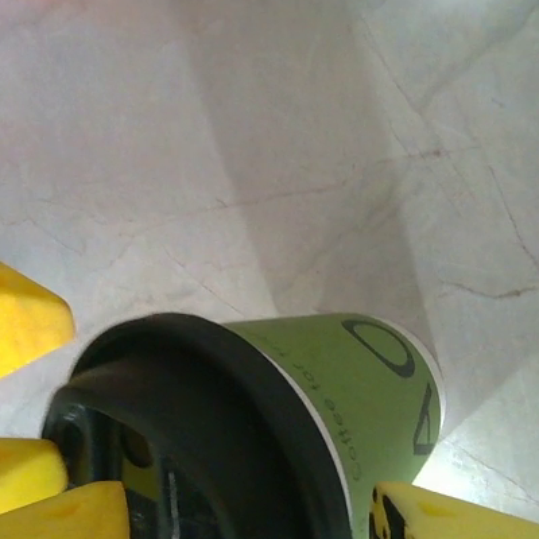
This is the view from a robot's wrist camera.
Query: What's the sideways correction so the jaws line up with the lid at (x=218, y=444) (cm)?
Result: left by 0.5
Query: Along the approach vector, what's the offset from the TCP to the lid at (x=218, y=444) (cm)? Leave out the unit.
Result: 0.8
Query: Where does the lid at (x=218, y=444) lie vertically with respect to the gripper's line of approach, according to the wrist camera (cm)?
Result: up by 0.8
